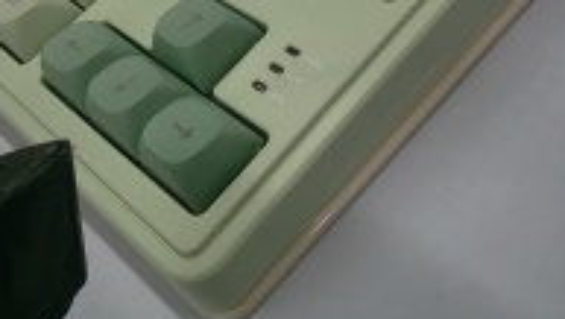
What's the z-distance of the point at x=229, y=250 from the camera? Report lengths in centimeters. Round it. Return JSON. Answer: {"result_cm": 11}
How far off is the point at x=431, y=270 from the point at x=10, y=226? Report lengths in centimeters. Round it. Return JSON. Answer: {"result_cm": 8}
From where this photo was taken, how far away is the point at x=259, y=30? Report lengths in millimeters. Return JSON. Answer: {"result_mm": 133}
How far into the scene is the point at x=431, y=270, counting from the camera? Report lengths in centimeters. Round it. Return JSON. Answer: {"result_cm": 12}
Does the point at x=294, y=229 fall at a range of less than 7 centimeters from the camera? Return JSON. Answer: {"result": false}
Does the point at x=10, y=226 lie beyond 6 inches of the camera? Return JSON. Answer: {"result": false}
